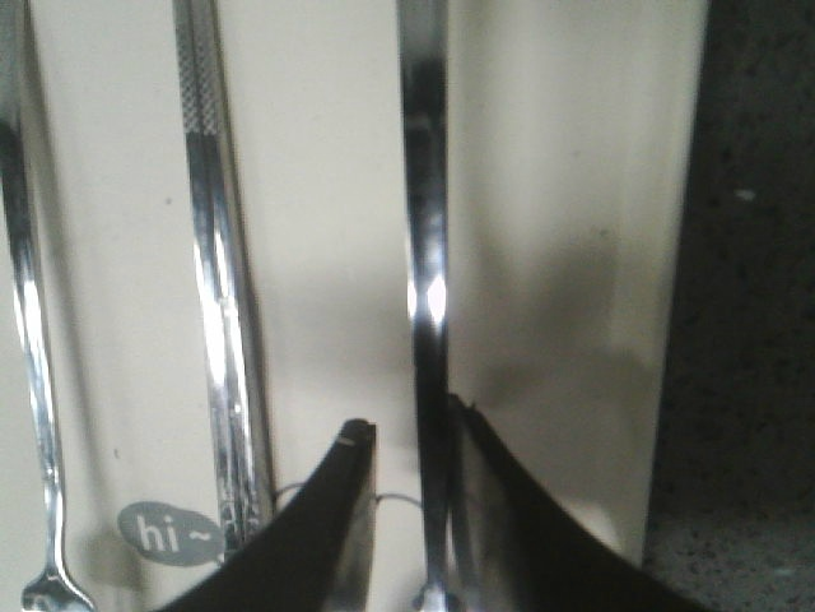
- Is the fork near x=52, y=592 left or right of the robot hand?
A) right
B) left
- B
- Find the distance between the fork near x=52, y=592 and the camera.
A) 6.2 inches
B) 3.0 inches
- A
- From the gripper's perspective, how far above or below its aim is the fork near x=52, y=592?
A) 2.2 inches down
B) 2.2 inches up
- A
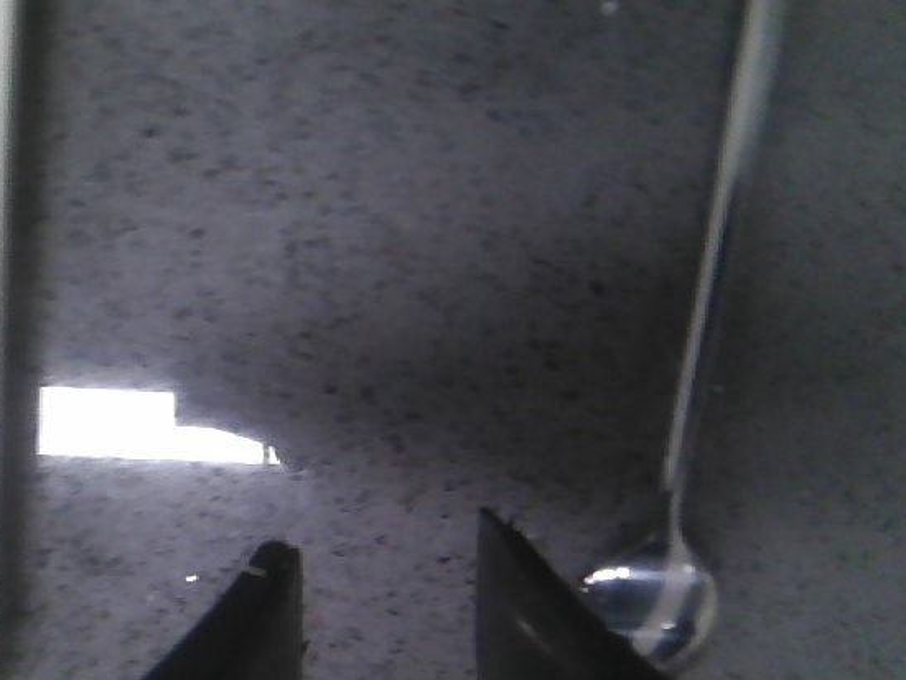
- Is the spoon near x=653, y=593 left or right of the robot hand?
A) right
B) left
- A
- Find the distance between the spoon near x=653, y=593 and the camera.
A) 16.3 inches
B) 32.9 inches
C) 8.1 inches
D) 66.5 inches
- C
